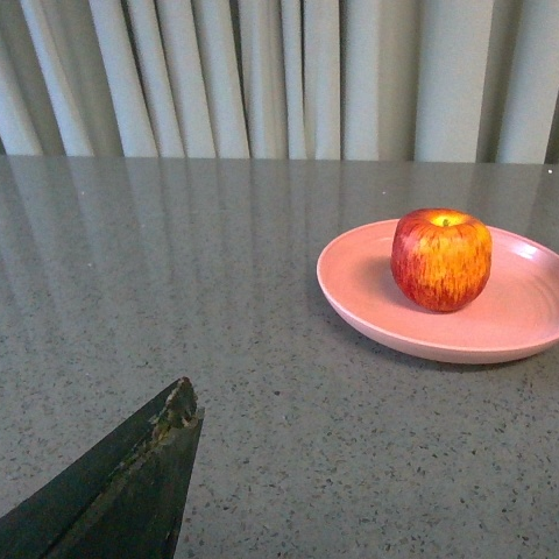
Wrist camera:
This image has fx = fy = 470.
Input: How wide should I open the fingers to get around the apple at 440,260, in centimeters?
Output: Roughly 6.6 centimeters.
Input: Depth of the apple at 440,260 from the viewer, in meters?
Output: Roughly 0.299 meters.
